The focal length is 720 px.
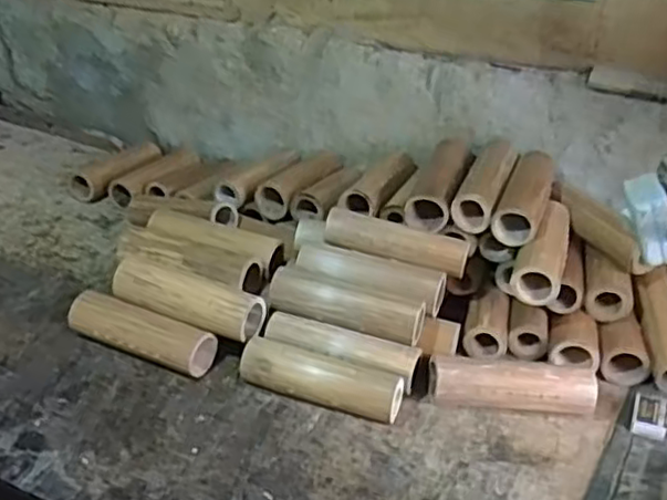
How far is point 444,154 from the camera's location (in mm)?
1017

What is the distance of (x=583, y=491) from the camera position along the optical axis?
71.2 cm

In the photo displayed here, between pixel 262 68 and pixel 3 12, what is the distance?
1.908 ft

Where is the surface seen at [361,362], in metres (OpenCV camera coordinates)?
(0.031, 0.126, 0.800)

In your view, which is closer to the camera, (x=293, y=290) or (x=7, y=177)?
(x=293, y=290)

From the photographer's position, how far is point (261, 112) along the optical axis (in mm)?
1227

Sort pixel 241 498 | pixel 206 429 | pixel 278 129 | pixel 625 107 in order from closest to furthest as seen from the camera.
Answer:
pixel 241 498
pixel 206 429
pixel 625 107
pixel 278 129

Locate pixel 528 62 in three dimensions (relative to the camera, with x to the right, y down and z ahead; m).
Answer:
(0.282, -0.272, 1.035)

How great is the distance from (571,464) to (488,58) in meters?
0.60

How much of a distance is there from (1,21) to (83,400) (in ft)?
3.08

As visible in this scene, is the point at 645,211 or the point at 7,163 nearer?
the point at 645,211

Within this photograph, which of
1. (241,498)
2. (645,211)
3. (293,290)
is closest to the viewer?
(645,211)

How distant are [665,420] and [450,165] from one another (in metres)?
0.41

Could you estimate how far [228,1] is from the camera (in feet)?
3.98

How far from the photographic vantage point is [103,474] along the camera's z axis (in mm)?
703

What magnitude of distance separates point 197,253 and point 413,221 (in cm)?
27.9

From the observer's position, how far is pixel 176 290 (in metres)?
0.83

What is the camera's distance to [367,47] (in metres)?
1.10

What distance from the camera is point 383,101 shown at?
1113mm

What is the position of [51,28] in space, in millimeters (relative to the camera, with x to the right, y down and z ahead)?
(-536, -421, 1360)

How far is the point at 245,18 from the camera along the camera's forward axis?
47.66 inches

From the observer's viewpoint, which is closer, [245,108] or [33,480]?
[33,480]

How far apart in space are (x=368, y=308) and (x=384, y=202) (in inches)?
7.54
